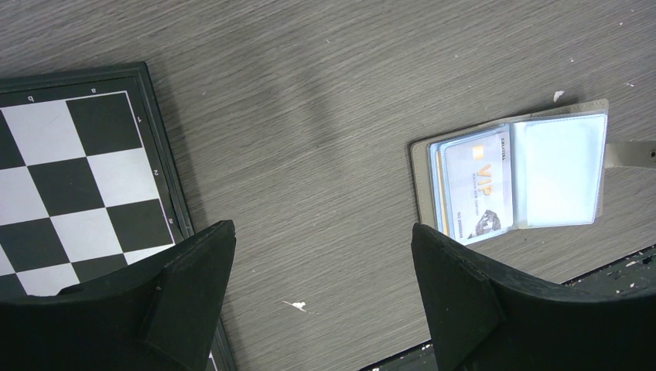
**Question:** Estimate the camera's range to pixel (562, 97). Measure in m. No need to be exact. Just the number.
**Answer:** 0.27

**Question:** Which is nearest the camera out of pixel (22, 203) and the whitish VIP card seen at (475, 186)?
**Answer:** pixel (22, 203)

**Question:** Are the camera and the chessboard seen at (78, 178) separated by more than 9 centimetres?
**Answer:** yes

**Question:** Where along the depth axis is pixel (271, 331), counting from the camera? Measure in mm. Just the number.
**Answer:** 303

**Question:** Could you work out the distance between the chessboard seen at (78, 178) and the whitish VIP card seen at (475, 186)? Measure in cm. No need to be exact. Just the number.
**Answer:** 29

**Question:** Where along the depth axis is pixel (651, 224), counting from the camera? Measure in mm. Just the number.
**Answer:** 331

